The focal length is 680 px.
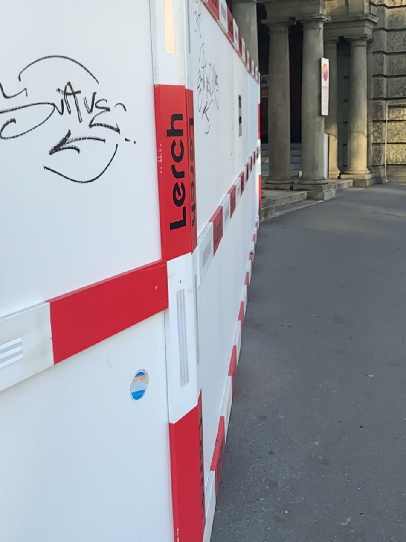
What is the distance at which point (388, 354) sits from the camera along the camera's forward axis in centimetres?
439

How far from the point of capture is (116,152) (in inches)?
69.2

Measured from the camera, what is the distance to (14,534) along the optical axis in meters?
1.54

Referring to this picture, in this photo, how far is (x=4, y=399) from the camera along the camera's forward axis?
1479mm

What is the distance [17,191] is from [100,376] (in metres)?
0.56

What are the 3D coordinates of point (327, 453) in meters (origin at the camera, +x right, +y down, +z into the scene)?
(0.57, 0.83, 3.18)

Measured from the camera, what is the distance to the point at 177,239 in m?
2.06

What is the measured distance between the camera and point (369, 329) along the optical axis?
487cm

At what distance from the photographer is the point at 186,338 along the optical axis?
2.13m

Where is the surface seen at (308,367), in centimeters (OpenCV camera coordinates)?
(64, 58, 421)

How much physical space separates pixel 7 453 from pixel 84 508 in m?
0.35

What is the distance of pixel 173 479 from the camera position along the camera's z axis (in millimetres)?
2130

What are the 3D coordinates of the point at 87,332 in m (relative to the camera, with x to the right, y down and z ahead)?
(-0.28, 0.15, 1.70)

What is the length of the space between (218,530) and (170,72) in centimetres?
168

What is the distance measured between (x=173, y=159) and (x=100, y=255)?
54cm

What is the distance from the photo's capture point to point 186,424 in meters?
2.17

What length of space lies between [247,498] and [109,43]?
192 centimetres
